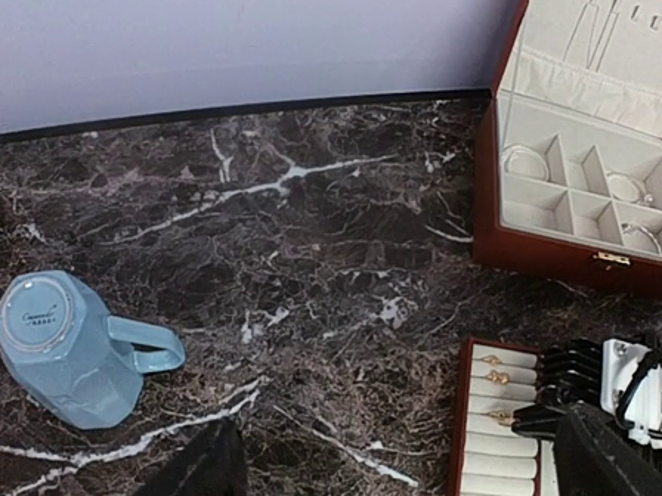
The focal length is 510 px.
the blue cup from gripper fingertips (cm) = 22.3
